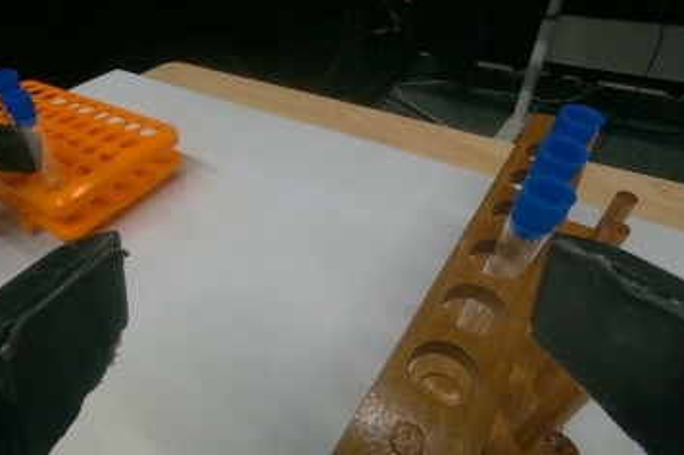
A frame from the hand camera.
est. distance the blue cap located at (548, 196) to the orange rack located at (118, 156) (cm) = 29
